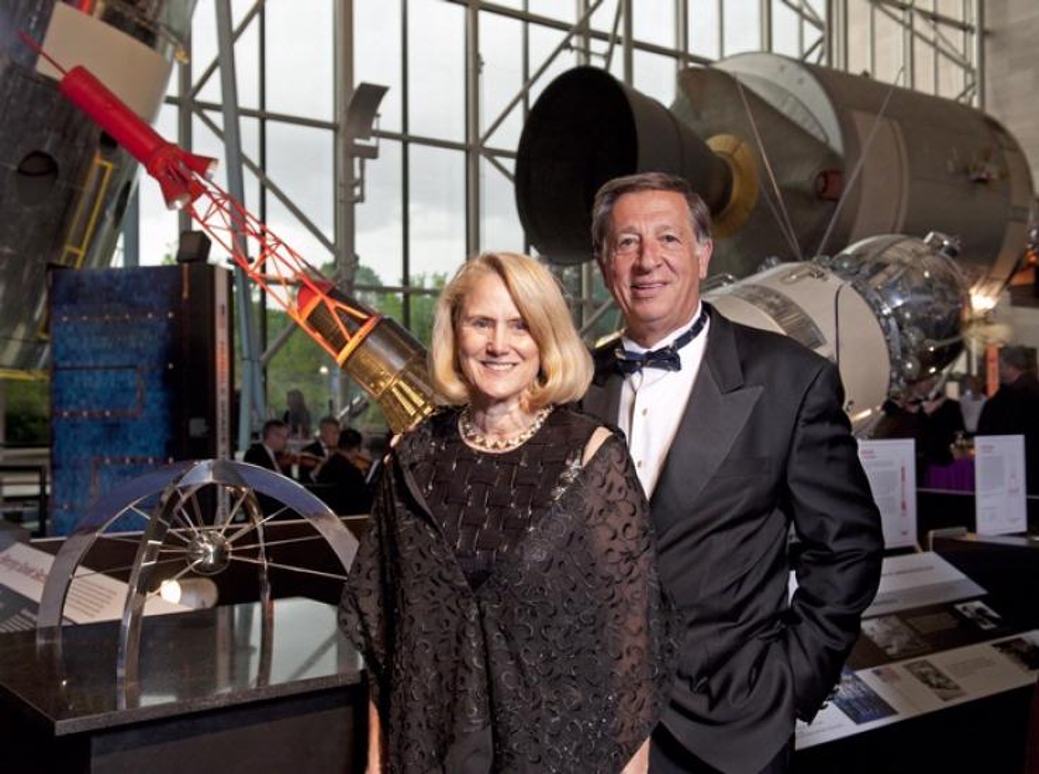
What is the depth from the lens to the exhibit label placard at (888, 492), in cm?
367.6
